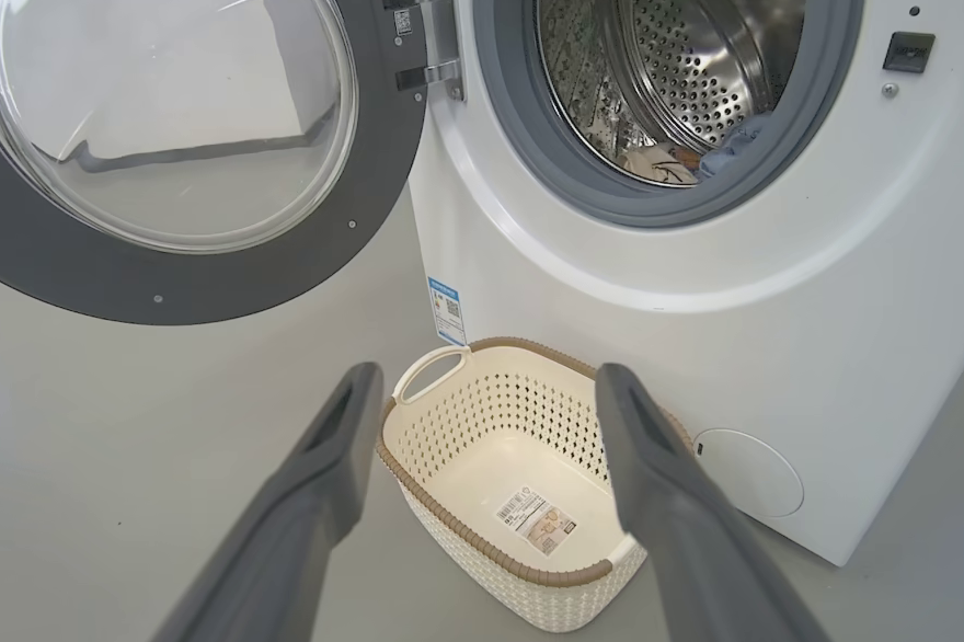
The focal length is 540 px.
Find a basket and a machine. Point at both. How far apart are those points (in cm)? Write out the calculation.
Basket: pixel (489, 447), depth ≈ 64.2 cm
Machine: pixel (187, 55), depth ≈ 38.5 cm
Gap across the image ≈ 42.2 cm
Depth gap = 64.2 − 38.5 = 25.7 cm
Distance = √(gap across the image² + depth gap²) = √(42.2² + 25.7²) = 49.4 cm
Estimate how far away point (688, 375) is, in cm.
49.0
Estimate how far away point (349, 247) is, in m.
0.563
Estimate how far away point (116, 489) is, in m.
0.648
